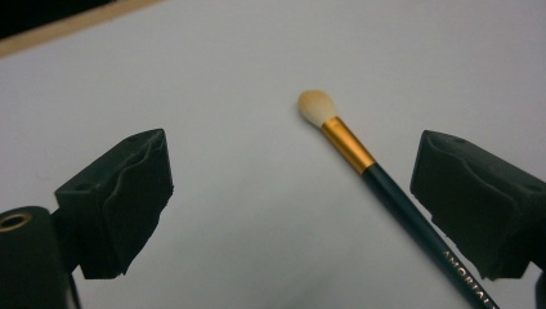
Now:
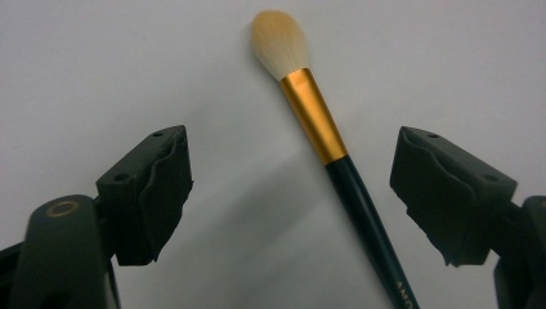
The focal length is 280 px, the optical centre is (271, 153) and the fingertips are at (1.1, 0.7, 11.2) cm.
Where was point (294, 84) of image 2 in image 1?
[331, 126]
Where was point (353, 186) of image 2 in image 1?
[387, 184]
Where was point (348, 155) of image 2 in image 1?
[376, 162]
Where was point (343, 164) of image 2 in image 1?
[376, 170]
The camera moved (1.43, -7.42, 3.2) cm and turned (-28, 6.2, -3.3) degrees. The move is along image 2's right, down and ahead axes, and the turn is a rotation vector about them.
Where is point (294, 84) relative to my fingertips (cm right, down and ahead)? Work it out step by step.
Same point in image 1: (331, 126)
Lens distortion: small
Corrected for the turn = (331, 126) rotated by (28, -6.2, 3.3) degrees = (314, -27)
Parallax in y = -27 − 84 = -111 px
Pixels from centre = -27 − 153 = -180 px
Depth = (focal length × move down − pixels from centre × move ahead) ÷ parallax = (280 × (-7.42) − (-180) × 3.2) ÷ (-111) = (-2077.6 − (-576)) ÷ (-111) = -1501.6 ÷ (-111) = 13.5 cm
Right of the camera = (x − centre x) × depth ÷ focal length = (294 − 271) × 13.5 ÷ 280 = 1.1 cm
Down from the camera = (y − centre y) × depth ÷ focal length = (84 − 153) × 13.5 ÷ 280 = -3.3 cm
From the fingertips = (right, down, depth) − fingertips = (1.1, -3.3, 13.5) − (1.1, 0.7, 11.2) = (0.0, -4.0, 2.3) cm
Is that point where the fingertips would close? no
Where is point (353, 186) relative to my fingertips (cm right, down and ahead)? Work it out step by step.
Same point in image 1: (387, 184)
Lens distortion: small
Corrected for the turn = (387, 184) rotated by (28, -6.2, 3.3) degrees = (360, 49)
Parallax in y = 49 − 186 = -137 px
Pixels from centre = 49 − 153 = -104 px
Depth = (focal length × move down − pixels from centre × move ahead) ÷ parallax = (280 × (-7.42) − (-104) × 3.2) ÷ (-137) = (-2077.6 − (-332.8)) ÷ (-137) = -1744.8 ÷ (-137) = 12.7 cm
Right of the camera = (x − centre x) × depth ÷ focal length = (353 − 271) × 12.7 ÷ 280 = 3.7 cm
Down from the camera = (y − centre y) × depth ÷ focal length = (186 − 153) × 12.7 ÷ 280 = 1.5 cm
From the fingertips = (right, down, depth) − fingertips = (3.7, 1.5, 12.7) − (1.1, 0.7, 11.2) = (2.6, 0.8, 1.5) cm
Is that point where the fingertips would close? maybe
